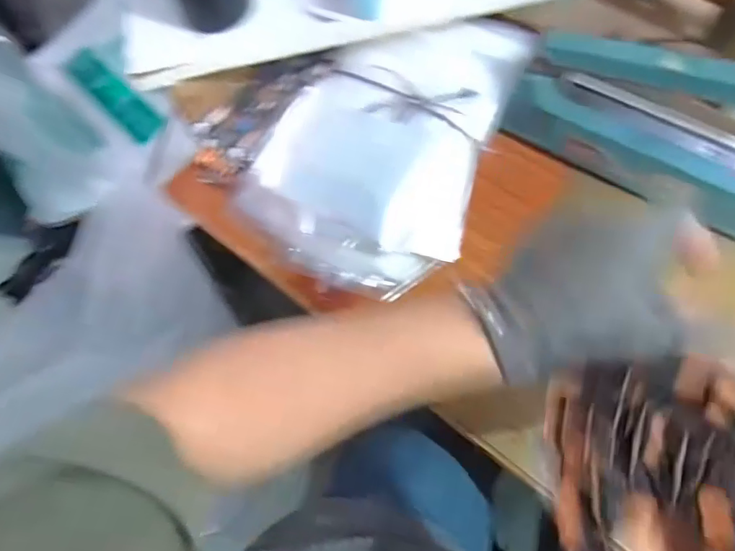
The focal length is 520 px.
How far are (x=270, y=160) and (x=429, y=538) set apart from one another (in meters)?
0.40

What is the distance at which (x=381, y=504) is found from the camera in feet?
1.56

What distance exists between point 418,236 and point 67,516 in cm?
41.3

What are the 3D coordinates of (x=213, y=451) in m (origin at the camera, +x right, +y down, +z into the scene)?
(-0.073, 0.083, 0.252)

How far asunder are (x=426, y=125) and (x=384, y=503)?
1.270 feet

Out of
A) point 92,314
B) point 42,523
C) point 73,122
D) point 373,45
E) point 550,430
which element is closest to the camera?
point 42,523

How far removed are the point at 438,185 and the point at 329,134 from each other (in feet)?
0.43

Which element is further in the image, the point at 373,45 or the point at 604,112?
the point at 373,45

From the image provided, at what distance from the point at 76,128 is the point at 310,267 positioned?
23.92 inches

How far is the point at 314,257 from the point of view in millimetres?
560

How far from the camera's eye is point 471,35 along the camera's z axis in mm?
613

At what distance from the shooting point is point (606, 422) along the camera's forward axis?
0.23 metres

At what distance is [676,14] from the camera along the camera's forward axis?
564 millimetres

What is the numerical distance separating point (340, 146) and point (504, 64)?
0.747 ft

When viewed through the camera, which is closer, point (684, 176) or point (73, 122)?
point (684, 176)

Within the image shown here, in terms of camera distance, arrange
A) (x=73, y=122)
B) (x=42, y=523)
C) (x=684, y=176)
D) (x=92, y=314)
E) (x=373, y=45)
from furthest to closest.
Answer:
(x=73, y=122) → (x=373, y=45) → (x=684, y=176) → (x=92, y=314) → (x=42, y=523)

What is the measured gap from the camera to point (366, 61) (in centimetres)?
61.0

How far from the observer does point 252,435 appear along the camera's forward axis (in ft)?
0.86

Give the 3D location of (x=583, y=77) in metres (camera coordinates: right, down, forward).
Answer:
(0.232, -0.212, 0.538)

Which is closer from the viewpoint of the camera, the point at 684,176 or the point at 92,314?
the point at 92,314

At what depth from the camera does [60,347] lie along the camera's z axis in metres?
0.45

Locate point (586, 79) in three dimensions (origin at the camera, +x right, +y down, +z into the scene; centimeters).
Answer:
(23.4, -21.0, 53.8)

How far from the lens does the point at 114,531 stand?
0.700ft
